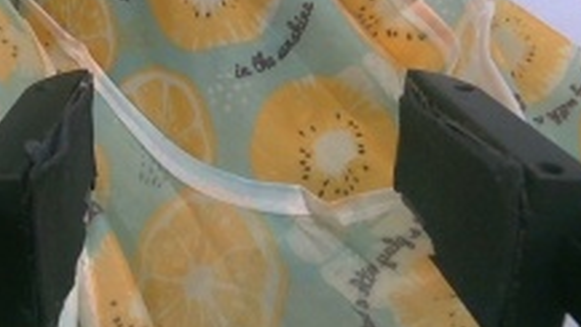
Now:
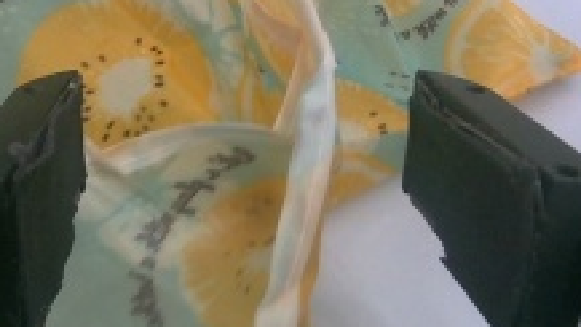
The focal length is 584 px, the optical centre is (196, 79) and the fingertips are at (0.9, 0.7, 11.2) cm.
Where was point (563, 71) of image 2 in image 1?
out of view
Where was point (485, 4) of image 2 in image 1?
out of view
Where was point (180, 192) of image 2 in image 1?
[386, 246]
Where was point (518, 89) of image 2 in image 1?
out of view
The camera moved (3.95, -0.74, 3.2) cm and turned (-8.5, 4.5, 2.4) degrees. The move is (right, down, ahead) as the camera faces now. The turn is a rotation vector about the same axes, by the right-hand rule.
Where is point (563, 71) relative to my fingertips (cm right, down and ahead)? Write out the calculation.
Match in image 1: out of view, so can't triangulate
Depth by eye ~ 16.3 cm
Right of the camera = (x - centre x) * depth / focal length = (563 - 196) * 16.3 / 584 = 10.2 cm
Down from the camera = (y - centre y) * depth / focal length = (71 - 79) * 16.3 / 584 = -0.2 cm
From the fingertips = (right, down, depth) - fingertips = (10.2, -0.2, 16.3) - (0.9, 0.7, 11.2) = (9.3, -0.9, 5.1) cm
Between the fingers? no
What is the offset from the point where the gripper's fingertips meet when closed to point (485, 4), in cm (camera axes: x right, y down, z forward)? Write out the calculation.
Match in image 1: out of view, so can't triangulate
Depth by eye ~ 17.0 cm
Right of the camera = (x - centre x) * depth / focal length = (485 - 196) * 17.0 / 584 = 8.4 cm
Down from the camera = (y - centre y) * depth / focal length = (4 - 79) * 17.0 / 584 = -2.2 cm
From the fingertips = (right, down, depth) - fingertips = (8.4, -2.2, 17.0) - (0.9, 0.7, 11.2) = (7.5, -2.9, 5.8) cm
Between the fingers? no
